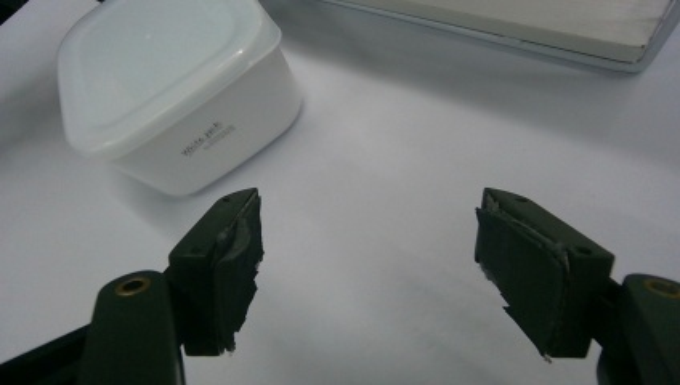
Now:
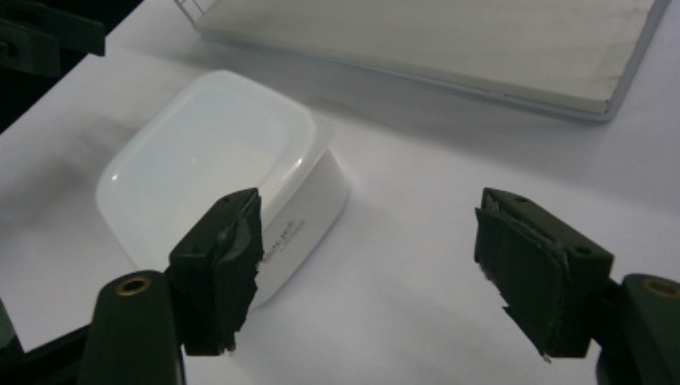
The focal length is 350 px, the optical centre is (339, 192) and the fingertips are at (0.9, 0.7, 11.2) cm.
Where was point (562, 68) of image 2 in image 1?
[590, 9]
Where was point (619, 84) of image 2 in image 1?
[659, 28]
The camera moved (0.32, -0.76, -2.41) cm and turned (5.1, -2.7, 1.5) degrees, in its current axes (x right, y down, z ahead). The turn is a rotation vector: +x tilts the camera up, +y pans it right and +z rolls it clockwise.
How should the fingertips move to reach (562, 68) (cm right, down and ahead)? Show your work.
Match in image 1: (590, 9)
Lens distortion: small
Without the rotation = (590, 9) rotated by (-5.1, 2.7, -1.5) degrees = (600, 35)
Parallax in x = 600 - 562 = 38 px
Pixels from centre = 600 - 339 = 261 px
Depth = (focal length * move right - pixels from centre * move ahead) / parallax = (350 * 0.32 - 261 * (-2.41)) / 38 = (112 - (-629.01)) / 38 = 741.01 / 38 = 19.5 cm
Right of the camera ≈ 12.6 cm
Down from the camera ≈ -7.0 cm
Offset = (right, down, depth) - fingertips = (12.6, -7.0, 19.5) - (0.9, 0.7, 11.2) = (11.7, -7.7, 8.3) cm
Would closing now pinch that exact spot? no
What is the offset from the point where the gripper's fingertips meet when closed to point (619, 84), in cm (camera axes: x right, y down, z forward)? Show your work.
Match in image 1: (659, 28)
Lens distortion: small
Without the rotation = (659, 28) rotated by (-5.1, 2.7, -1.5) degrees = (673, 50)
Parallax in x = 673 - 619 = 54 px
Pixels from centre = 673 - 339 = 334 px
Depth = (focal length * move right - pixels from centre * move ahead) / parallax = (350 * 0.32 - 334 * (-2.41)) / 54 = (112 - (-804.94)) / 54 = 916.94 / 54 = 17.0 cm
Right of the camera ≈ 13.8 cm
Down from the camera ≈ -5.3 cm
Offset = (right, down, depth) - fingertips = (13.8, -5.3, 17.0) - (0.9, 0.7, 11.2) = (12.9, -6.0, 5.8) cm
Would closing now pinch that exact spot? no
